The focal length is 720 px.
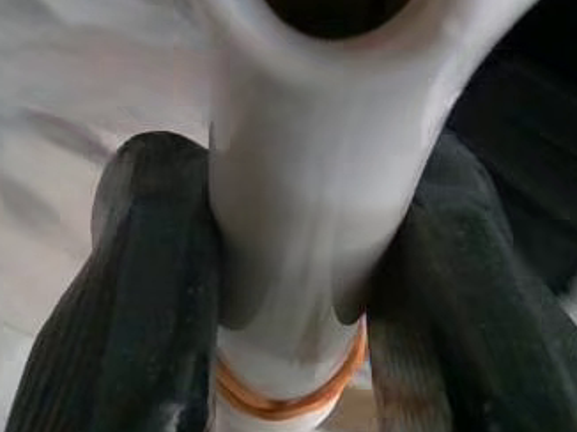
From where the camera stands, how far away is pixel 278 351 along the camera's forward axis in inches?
3.67

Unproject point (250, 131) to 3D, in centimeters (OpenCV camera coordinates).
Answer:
(-0.4, -0.8, 6.6)

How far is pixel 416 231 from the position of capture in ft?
0.252

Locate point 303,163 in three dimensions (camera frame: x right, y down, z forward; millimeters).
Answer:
(1, -5, 66)

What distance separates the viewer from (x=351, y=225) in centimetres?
7.3

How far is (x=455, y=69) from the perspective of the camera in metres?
0.064

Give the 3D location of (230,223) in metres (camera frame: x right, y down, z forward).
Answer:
(-0.006, 0.001, 0.077)

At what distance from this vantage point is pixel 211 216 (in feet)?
0.253

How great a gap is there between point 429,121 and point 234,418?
0.061m

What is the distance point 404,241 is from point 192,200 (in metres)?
0.023

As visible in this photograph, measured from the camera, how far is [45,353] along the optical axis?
0.067 metres

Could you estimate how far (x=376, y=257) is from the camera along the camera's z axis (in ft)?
0.263

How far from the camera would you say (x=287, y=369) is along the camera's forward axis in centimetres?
9.8

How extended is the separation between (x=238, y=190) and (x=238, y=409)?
0.151ft

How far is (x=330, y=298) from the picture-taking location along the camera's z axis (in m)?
0.083
